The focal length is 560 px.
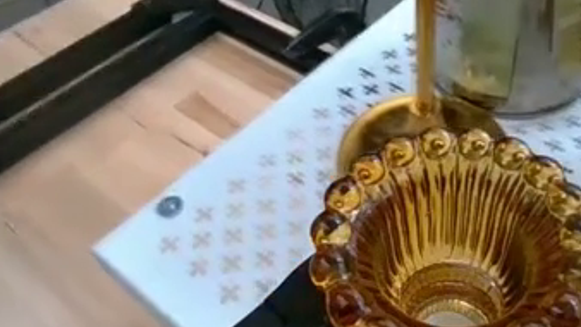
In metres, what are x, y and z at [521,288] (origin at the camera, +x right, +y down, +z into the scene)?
(0.036, 0.019, 0.082)

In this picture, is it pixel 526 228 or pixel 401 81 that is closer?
pixel 526 228

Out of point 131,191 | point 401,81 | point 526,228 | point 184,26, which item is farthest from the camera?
point 184,26

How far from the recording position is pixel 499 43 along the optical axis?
19.0 centimetres

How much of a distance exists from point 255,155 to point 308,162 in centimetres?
2.2

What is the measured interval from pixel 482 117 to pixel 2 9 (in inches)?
102.13

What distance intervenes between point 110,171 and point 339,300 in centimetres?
41.6

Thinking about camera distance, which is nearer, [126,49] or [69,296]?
[69,296]

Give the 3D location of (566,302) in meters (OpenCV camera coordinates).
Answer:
(0.036, 0.018, 0.068)

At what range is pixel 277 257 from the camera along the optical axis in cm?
19.3

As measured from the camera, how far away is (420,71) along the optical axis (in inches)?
6.70

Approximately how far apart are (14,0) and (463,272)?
2706 mm

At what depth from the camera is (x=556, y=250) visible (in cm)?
7.5

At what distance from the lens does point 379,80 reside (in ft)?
0.780

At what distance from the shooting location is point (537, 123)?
0.208 metres

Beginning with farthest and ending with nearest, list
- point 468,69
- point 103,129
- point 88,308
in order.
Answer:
point 103,129
point 88,308
point 468,69

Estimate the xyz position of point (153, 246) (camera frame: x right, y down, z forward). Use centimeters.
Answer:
(-4.5, 2.8, 20.3)

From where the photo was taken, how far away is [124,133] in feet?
1.611

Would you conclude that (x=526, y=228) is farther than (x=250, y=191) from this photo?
No

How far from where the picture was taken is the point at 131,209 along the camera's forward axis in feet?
1.420

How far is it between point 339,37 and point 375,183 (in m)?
0.418

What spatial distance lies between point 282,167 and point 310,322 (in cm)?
14.7

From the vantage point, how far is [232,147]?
227 mm
